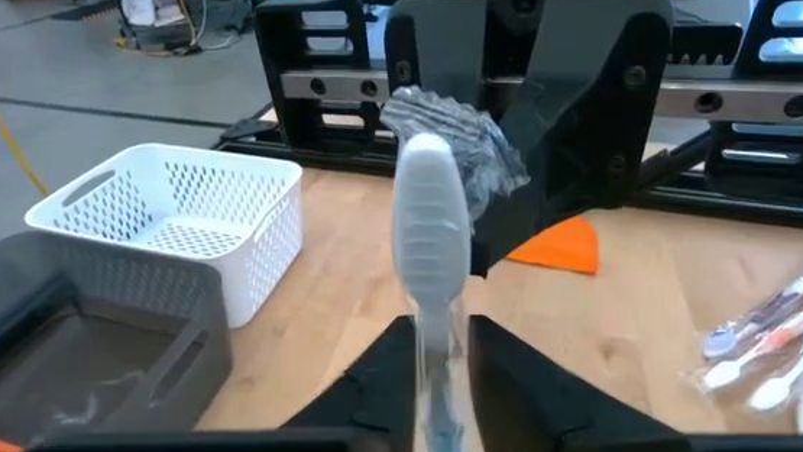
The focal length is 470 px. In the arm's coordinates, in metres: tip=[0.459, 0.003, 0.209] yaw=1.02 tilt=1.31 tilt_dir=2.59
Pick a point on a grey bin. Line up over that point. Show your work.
Grey bin: at (80, 344)
Spot straight below the gripper: (437, 331)
Error right in the picture: about -0.266 m
Error up in the picture: about 0.186 m (as if seen from straight overhead; perspective puts the point's pixel below the landing spot)
Picture right, in the arm's axes = (cos(yaw), sin(yaw)) = (cos(1.02), sin(1.02)) = (0.523, 0.852)
Picture up, in the arm's axes = (-sin(yaw), cos(yaw)) = (-0.852, 0.523)
Move = error right * picture right + error up * picture up = -0.266 * (0.523, 0.852) + 0.186 * (-0.852, 0.523) = (-0.298, -0.129) m
Goal = tip + move = (0.459, 0.003) + (-0.298, -0.129) = (0.161, -0.126) m
Distance to move = sqrt((-0.298)^2 + (-0.129)^2) = 0.325 m
Lined up before the move (within 0.02 m)? 0.325 >= 0.02, so no
